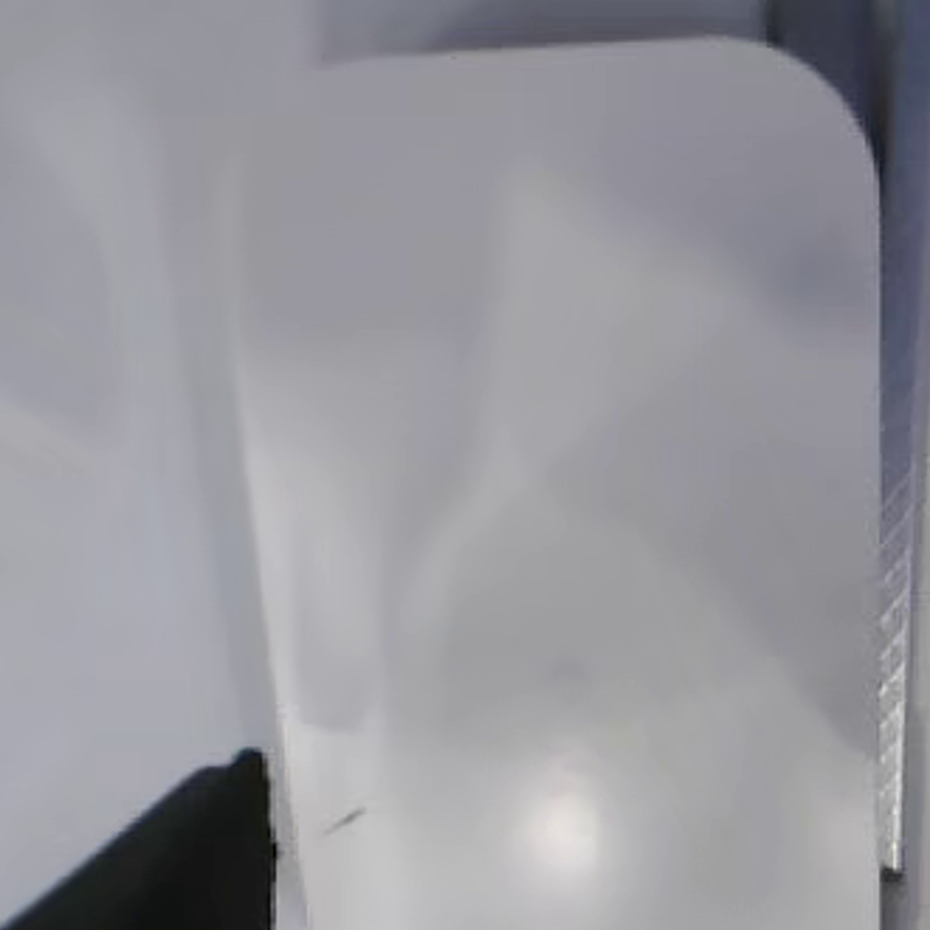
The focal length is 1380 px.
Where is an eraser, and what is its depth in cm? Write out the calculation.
Pixel: (567, 615)
Edges: (270, 633), (873, 628)
Size in the image = sqrt((873 - 270)^2 + (633 - 628)^2) = 603 px
Real size ≈ 5.9 cm
Distance from the camera = focal length * real size / size in the image = 1380 * 5.9 / 603 = 13.5 cm
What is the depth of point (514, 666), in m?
0.135
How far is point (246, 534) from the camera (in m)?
0.167
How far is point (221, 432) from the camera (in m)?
0.163
